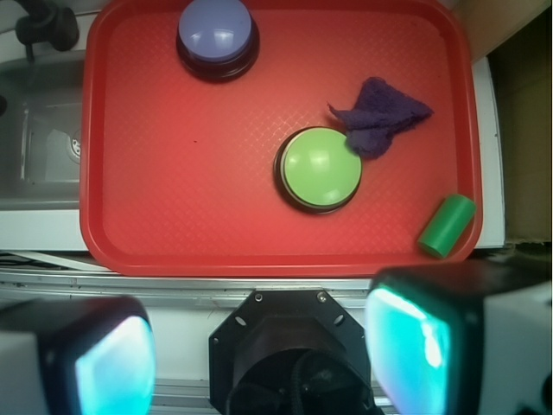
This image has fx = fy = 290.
Can you measure the surface at (115,43) to the surface at (55,21)? Report lengths in centimeters. Answer in JSON.
Answer: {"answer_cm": 6.2}
I'm checking: the surface at (437,245) further than 38 centimeters from the camera? Answer in JSON.
Answer: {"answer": false}
Estimate the camera's range to the surface at (438,198). Report lengths in centimeters. Answer in JSON.
Answer: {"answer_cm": 29.7}
